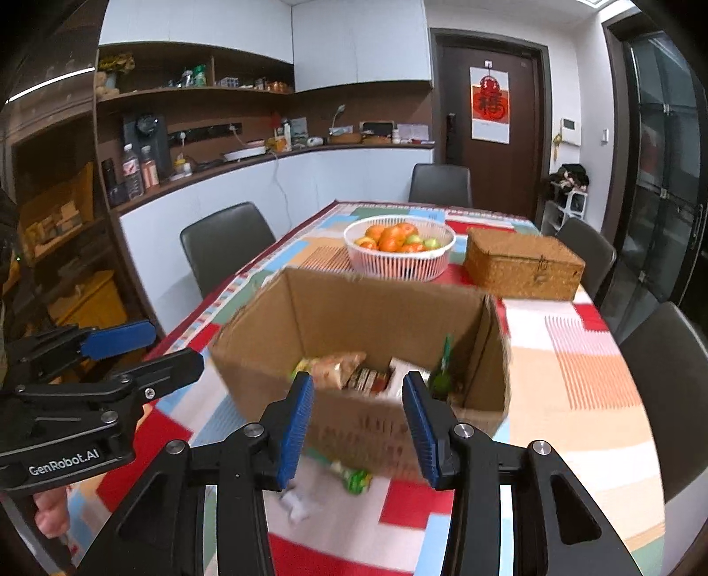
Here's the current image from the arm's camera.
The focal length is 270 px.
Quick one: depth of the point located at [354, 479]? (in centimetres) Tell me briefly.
About 22 cm from the camera.
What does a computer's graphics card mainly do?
It produces the images that are shown on the screen.
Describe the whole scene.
A dining table with a colourful patchwork cloth stands in a room with dark chairs around it. On the table are an open cardboard box with packaged items inside, a basket of fruit and a woven box with a lid. Behind it are a curved counter with shelves and a dark door with a red and white hanging on it.
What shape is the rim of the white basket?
Round
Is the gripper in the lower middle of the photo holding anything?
No, its blue-tipped jaws are open with nothing gripped between them.
